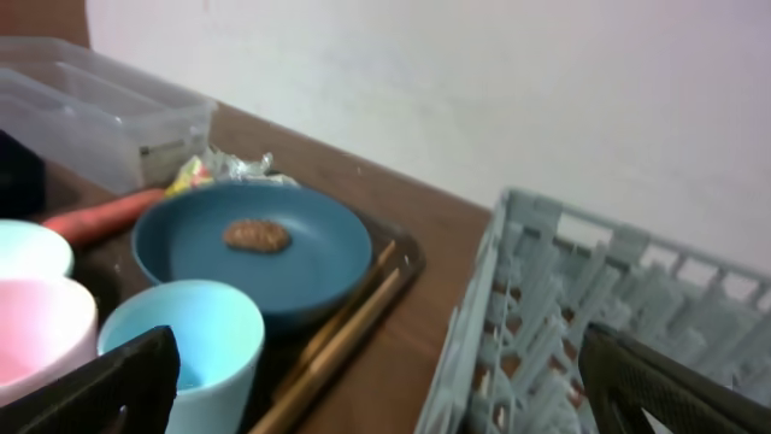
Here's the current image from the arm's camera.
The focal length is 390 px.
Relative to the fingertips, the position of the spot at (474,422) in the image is lower.
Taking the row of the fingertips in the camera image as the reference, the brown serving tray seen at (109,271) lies above it.
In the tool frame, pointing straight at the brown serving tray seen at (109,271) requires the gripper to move down.
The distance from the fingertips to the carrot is 0.363 meters.
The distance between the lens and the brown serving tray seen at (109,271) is 0.335 meters.
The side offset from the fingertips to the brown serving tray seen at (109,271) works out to 0.237 meters to the left.
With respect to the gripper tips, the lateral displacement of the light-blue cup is 0.104 meters to the left.
